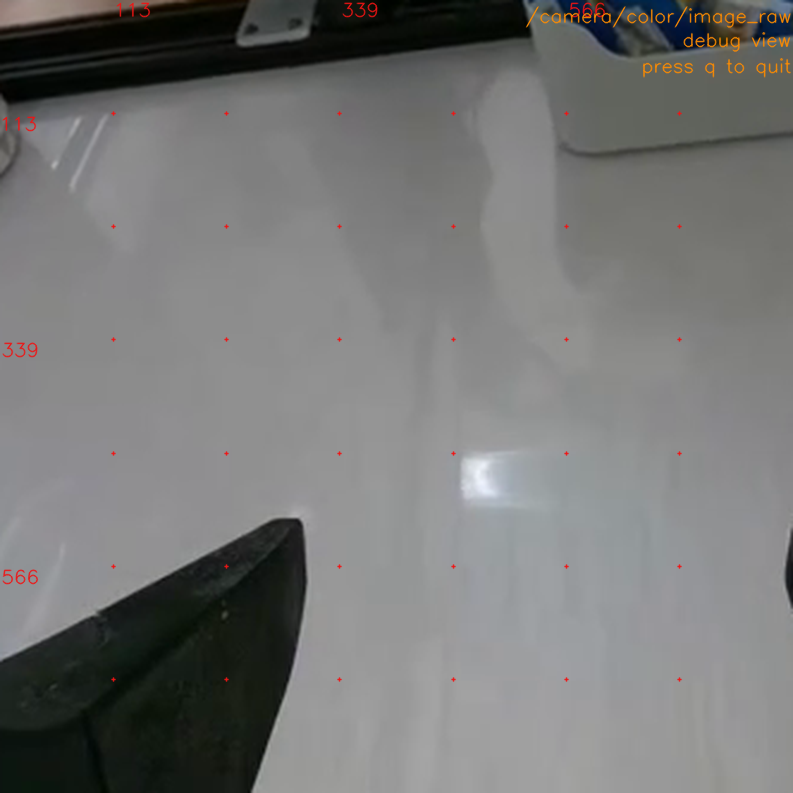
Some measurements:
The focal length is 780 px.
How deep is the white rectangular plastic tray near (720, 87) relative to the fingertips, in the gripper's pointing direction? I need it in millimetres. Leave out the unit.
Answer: 309
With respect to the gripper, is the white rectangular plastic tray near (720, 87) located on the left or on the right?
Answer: right
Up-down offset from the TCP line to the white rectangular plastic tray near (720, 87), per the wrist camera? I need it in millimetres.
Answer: up: 84
